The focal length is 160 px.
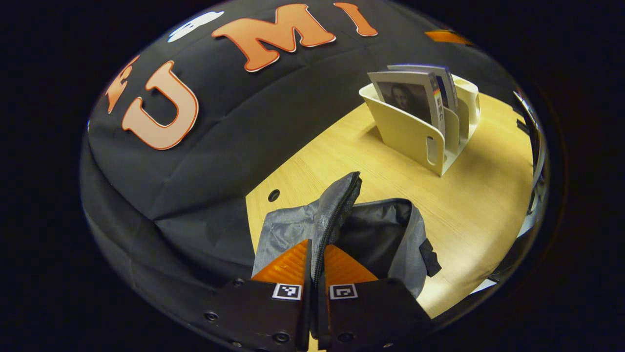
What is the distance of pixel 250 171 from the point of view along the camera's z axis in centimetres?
62.1

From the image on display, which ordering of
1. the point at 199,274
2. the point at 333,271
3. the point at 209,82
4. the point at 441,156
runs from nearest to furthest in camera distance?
the point at 333,271
the point at 441,156
the point at 209,82
the point at 199,274

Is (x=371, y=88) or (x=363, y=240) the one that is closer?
(x=363, y=240)

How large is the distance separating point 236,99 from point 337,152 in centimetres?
40.3

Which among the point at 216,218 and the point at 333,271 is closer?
the point at 333,271

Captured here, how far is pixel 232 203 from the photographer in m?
0.678

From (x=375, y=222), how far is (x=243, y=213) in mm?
674

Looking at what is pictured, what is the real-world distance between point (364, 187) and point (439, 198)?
188 millimetres

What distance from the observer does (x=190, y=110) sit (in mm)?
357

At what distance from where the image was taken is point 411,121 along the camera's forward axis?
236 mm

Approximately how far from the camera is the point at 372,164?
40.4 centimetres

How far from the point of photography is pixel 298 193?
1.596 feet

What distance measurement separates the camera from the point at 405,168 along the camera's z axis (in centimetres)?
34.0

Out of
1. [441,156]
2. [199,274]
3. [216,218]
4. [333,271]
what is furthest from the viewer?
[216,218]

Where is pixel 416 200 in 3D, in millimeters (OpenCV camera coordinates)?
(224, 49, 277)

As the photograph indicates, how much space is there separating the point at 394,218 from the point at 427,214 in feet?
0.270

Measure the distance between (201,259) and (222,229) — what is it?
0.818ft

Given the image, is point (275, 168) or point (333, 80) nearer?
point (333, 80)

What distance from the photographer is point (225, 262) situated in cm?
60.3

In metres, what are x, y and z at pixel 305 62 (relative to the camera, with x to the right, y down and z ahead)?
(-0.019, -0.469, 0.403)

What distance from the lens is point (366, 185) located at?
0.374 m

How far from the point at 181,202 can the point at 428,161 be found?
37.42 inches

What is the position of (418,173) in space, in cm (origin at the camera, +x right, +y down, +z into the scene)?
(25.5, -1.7, 31.0)
